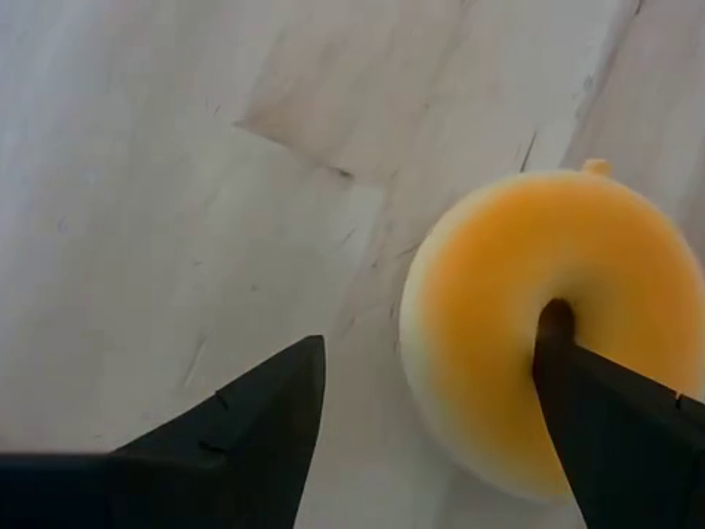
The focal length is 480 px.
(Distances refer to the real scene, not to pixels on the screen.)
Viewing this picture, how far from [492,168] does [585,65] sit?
4.4 cm

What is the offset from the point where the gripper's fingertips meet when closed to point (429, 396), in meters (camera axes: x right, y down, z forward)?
(-0.001, 0.011, 0.003)

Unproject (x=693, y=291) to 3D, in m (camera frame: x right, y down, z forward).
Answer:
(0.087, 0.007, 0.114)

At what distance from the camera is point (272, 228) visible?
0.413 feet

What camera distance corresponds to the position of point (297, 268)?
127mm

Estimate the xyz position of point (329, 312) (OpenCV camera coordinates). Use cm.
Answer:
(-0.6, 1.3, 12.7)

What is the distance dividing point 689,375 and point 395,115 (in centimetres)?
10.2

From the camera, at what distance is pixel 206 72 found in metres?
0.12

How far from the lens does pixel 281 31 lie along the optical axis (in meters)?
0.13

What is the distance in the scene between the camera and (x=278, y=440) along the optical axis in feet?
0.24

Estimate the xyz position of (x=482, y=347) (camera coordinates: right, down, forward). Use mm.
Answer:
(30, 19, 108)

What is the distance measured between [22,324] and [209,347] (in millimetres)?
43

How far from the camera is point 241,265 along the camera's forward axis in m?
0.12

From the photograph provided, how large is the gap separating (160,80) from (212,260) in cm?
4.7

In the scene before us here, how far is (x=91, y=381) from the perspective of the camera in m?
0.12

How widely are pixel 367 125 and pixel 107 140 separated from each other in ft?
0.21

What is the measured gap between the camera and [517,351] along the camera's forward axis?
0.356 feet

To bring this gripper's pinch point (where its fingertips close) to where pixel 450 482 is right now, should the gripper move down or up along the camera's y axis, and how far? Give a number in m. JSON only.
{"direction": "down", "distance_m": 0.041}

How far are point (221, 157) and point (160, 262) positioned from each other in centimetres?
3.0

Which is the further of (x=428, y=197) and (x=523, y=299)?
(x=428, y=197)

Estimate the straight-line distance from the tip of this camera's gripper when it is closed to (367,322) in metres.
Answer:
0.03

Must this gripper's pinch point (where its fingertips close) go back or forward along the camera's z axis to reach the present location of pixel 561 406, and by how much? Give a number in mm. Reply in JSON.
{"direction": "back", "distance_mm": 18}

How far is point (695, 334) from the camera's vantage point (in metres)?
0.11
